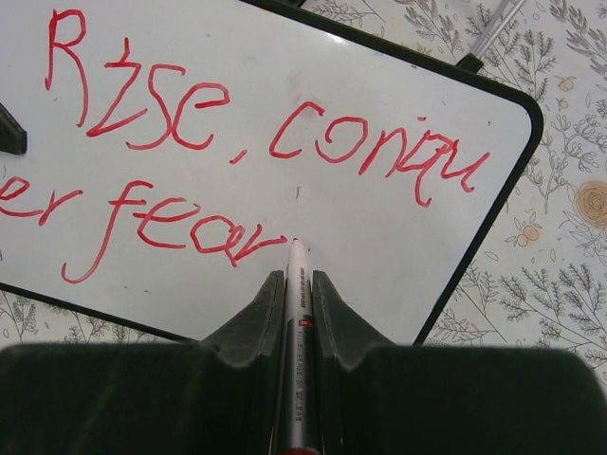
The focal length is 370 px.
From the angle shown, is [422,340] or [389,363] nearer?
[389,363]

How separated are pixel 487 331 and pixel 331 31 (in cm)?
23.6

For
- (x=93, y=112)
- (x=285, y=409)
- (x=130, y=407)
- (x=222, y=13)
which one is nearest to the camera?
(x=130, y=407)

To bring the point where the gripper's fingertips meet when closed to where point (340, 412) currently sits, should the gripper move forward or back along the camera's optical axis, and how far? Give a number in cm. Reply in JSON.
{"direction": "back", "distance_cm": 9.5}

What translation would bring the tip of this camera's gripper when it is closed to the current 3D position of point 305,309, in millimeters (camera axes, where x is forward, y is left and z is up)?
(-32, -2, -5)

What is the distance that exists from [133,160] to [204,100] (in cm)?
5.2

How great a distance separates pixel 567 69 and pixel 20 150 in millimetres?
416

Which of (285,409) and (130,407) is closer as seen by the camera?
(130,407)

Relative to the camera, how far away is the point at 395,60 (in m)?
0.174

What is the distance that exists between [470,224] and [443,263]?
27 millimetres

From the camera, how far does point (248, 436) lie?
65mm

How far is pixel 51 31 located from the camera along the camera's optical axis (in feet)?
0.578

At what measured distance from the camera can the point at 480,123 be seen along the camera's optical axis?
0.184 meters

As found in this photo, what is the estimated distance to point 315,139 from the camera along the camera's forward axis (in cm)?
19.0

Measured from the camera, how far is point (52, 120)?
0.193m

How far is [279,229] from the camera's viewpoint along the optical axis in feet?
0.686

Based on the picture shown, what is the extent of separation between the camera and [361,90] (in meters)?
0.179

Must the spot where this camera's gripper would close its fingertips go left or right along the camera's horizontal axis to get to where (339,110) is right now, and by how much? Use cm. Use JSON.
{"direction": "right", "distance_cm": 1.9}

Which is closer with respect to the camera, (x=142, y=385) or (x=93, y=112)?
(x=142, y=385)

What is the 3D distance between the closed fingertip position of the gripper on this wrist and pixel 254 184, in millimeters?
73

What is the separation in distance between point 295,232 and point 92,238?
0.394ft

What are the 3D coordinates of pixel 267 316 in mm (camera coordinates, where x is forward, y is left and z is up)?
(99, 9, -22)

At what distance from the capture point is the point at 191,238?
21.4cm

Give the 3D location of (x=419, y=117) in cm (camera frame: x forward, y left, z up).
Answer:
(18.3, -5.7, 5.7)

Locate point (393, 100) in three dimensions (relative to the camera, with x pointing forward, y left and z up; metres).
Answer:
(0.181, -0.043, 0.064)

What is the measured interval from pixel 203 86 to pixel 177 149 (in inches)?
1.39

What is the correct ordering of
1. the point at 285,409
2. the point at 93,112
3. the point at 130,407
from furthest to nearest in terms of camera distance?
the point at 93,112 > the point at 285,409 > the point at 130,407
